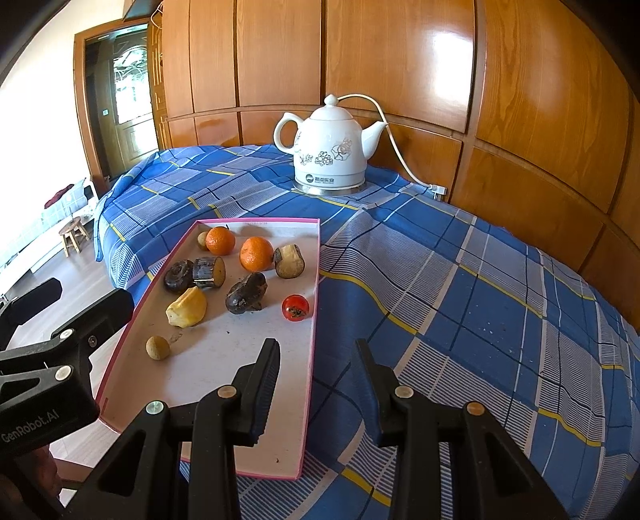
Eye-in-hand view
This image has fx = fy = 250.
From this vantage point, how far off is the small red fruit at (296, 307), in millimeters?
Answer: 227mm
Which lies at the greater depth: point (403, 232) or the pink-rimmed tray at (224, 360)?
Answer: point (403, 232)
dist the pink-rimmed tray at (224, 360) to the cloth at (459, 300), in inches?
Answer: 10.9in
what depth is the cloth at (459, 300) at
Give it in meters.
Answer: 0.270m
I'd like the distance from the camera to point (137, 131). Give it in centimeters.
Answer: 267.6cm
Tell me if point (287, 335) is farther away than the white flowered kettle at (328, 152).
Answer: no
